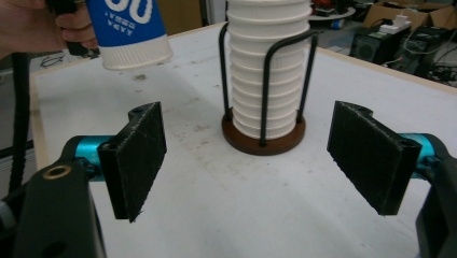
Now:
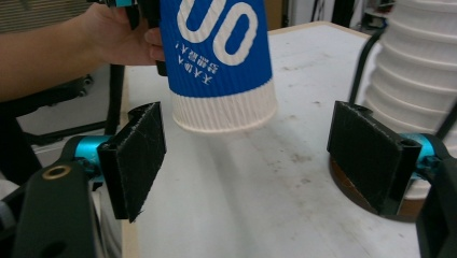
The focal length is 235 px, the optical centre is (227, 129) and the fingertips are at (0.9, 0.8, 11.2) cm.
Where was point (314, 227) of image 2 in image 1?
[208, 171]
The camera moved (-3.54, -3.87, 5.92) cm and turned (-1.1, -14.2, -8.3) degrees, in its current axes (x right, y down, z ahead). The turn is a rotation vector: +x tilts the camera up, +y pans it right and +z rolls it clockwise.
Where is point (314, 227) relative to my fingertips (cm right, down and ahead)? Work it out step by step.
Same point in image 1: (208, 171)
Lens distortion: small
Corrected for the turn = (208, 171) rotated by (1.1, 14.2, 8.3) degrees = (261, 168)
Parallax in y = 168 - 227 = -59 px
Pixels from centre = 168 - 129 = 39 px
Depth = (focal length · move down - pixels from centre · move ahead) / parallax = (235 · (-3.87) - 39 · 5.92) / (-59) = (-909.45 - 230.88) / (-59) = -1140.33 / (-59) = 19.3 cm
Right of the camera ≈ 7.2 cm
Down from the camera ≈ 8.2 cm
From the fingertips = (right, down, depth) - fingertips = (7.2, 8.2, 19.3) - (0.9, 0.8, 11.2) = (6.3, 7.4, 8.1) cm
Would the fingertips close on that exact spot? no
